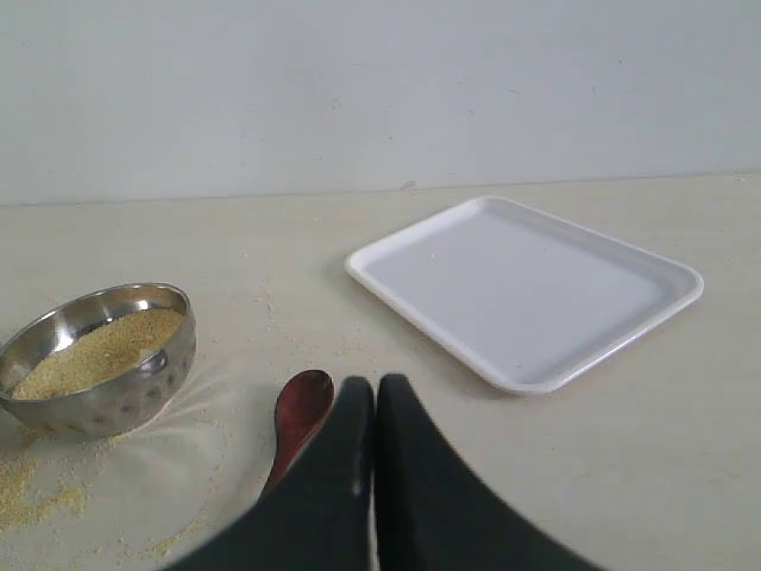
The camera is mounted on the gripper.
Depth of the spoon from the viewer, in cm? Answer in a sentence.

The distance between the lens and the spoon is 40.4 cm.

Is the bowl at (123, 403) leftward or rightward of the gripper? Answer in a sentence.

In this image, the bowl sits on the gripper's left.

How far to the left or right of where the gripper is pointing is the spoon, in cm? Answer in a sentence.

The sideways correction needed to align the end effector with the spoon is 4.7 cm left.

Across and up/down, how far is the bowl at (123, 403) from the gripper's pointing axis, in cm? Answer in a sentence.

In the gripper's own frame, pointing the fingers straight at the bowl at (123, 403) calls for a shift of 16.2 cm left and 14.9 cm down.

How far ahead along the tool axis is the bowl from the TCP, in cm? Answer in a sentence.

The along-axis distance from the fingertips to the bowl works out to 22.7 cm.

